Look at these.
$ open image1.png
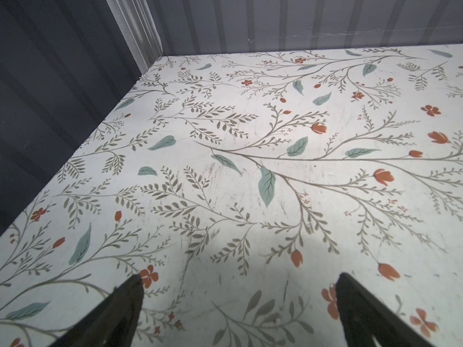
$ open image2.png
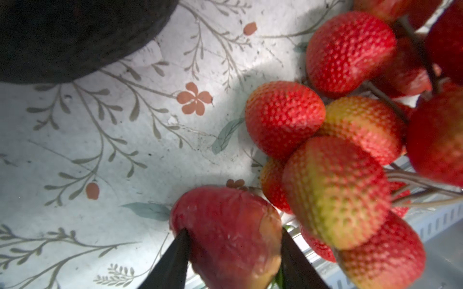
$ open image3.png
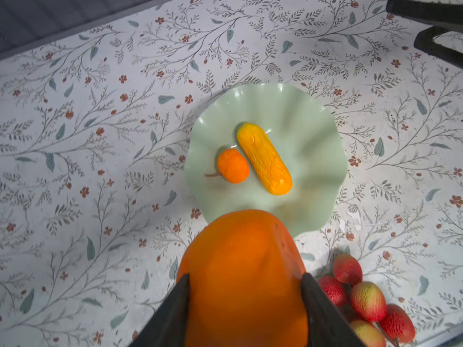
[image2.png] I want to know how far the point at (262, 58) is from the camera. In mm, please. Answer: 97 mm.
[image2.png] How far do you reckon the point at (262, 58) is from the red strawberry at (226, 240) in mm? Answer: 96 mm.
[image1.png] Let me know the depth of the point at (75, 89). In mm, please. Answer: 293 mm.
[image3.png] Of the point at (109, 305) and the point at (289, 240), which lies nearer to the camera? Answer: The point at (289, 240).
